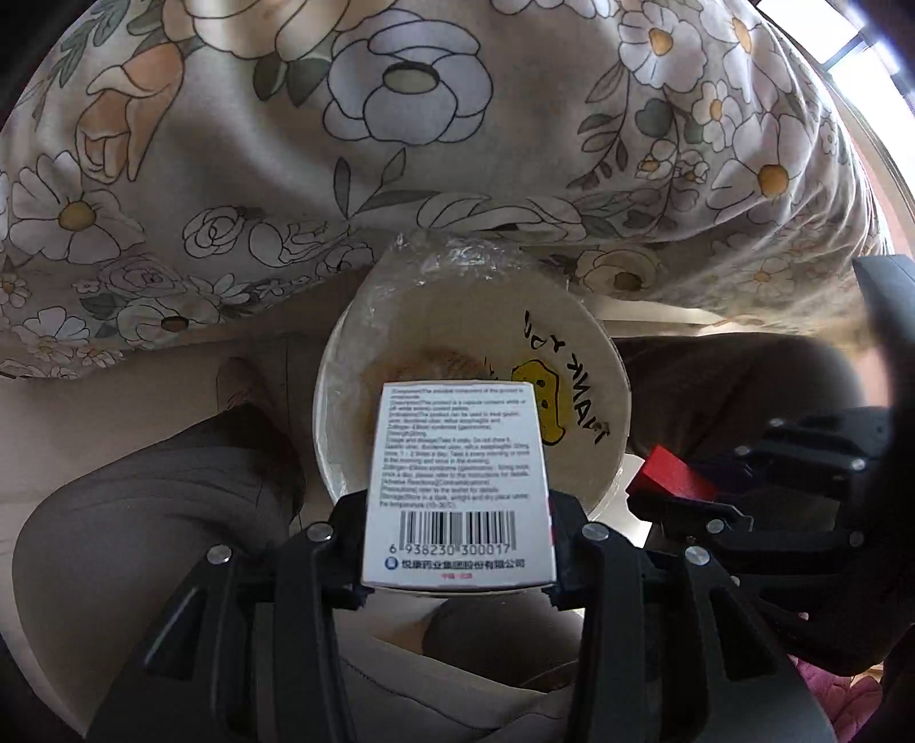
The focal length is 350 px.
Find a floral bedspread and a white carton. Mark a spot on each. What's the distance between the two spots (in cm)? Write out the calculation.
Floral bedspread: pixel (198, 161), depth ~ 6.9 cm
White carton: pixel (458, 504), depth ~ 7.2 cm
Difference across the image ~ 12.5 cm
Depth difference = 7.2 - 6.9 = 0.3 cm
Straight-line distance = sqrt(difference across the image**2 + depth difference**2) = sqrt(12.5**2 + 0.3**2) = 12.5 cm
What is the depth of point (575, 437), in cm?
31.2
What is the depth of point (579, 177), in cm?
10.9
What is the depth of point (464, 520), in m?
0.070
